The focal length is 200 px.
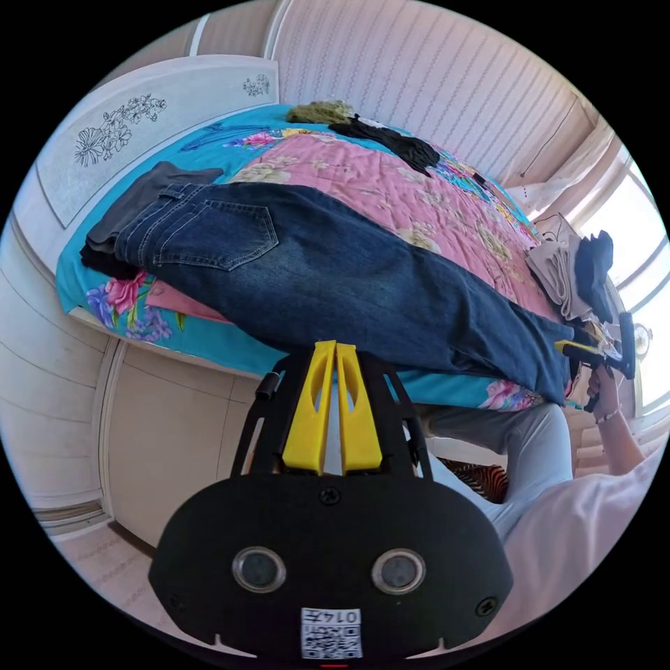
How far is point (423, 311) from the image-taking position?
279 millimetres

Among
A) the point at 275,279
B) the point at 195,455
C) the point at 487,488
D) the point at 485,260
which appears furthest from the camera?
the point at 195,455

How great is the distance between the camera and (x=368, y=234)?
10.87 inches

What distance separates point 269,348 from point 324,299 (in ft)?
0.337

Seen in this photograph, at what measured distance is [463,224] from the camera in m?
0.476

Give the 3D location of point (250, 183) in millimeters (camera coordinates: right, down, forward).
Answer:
(-144, -257, 239)

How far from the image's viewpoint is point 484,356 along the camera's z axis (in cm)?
28.3

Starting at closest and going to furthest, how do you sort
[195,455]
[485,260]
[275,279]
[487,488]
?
[275,279]
[487,488]
[485,260]
[195,455]

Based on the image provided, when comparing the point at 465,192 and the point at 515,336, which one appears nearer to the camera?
the point at 515,336

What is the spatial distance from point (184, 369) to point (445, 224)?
109.3cm

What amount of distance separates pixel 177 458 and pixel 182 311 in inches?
30.12

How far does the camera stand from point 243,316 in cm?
19.8

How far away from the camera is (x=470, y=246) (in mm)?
434

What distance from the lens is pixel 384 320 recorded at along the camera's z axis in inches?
9.91

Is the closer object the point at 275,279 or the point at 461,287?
the point at 275,279

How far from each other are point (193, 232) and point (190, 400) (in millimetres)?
737

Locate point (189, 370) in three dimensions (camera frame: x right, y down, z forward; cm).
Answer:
(-64.3, 12.2, 70.1)

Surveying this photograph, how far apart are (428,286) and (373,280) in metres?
0.102

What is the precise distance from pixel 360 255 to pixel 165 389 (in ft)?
3.047

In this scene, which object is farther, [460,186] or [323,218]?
[460,186]

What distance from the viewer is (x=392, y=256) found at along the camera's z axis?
11.56 inches

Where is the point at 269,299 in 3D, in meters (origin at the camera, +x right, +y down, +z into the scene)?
(-0.077, -0.048, 0.209)

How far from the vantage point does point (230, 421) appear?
0.676m
